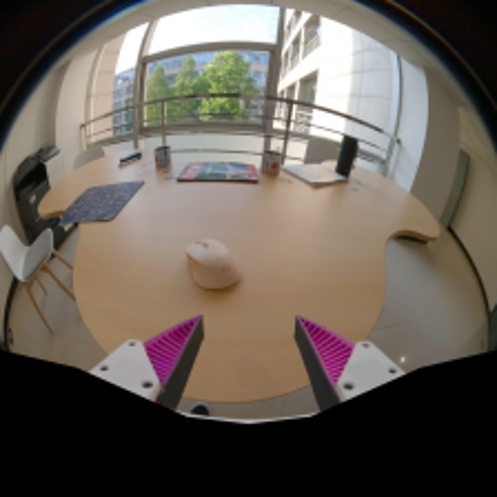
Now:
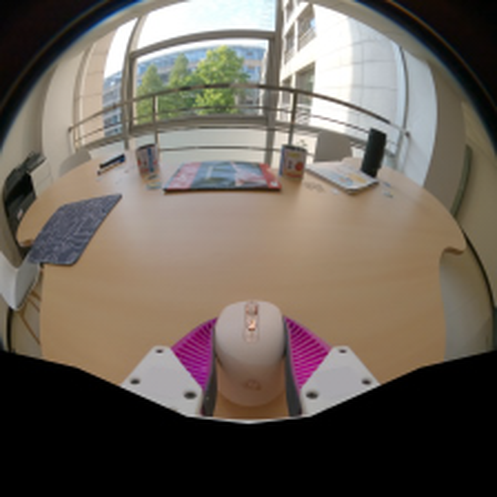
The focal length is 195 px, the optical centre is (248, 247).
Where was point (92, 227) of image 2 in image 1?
[123, 199]
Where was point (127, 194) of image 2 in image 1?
[148, 181]
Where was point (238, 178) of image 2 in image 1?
[229, 173]
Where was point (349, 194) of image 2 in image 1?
[314, 186]
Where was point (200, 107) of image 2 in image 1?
[205, 114]
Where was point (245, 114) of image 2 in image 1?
[244, 121]
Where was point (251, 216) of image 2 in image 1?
[234, 196]
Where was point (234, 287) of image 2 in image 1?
[217, 228]
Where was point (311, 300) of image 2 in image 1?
[262, 238]
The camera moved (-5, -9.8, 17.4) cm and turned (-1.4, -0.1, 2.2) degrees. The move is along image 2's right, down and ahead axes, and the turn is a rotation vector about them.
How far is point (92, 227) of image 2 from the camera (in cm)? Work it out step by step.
In image 1: (123, 199)
Lens distortion: too large to triangulate
Depth by eye ≈ 31.0 cm
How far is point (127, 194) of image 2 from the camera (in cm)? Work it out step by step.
In image 1: (148, 181)
Lens distortion: too large to triangulate
Depth by eye ≈ 41.7 cm
